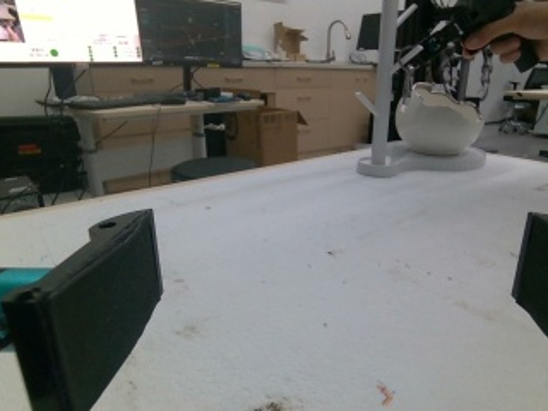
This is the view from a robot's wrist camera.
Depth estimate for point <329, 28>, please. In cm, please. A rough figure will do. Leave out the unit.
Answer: 320
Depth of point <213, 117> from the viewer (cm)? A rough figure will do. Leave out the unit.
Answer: 220
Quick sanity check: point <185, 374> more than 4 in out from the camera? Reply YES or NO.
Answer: YES
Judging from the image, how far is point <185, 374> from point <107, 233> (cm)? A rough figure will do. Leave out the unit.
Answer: 12
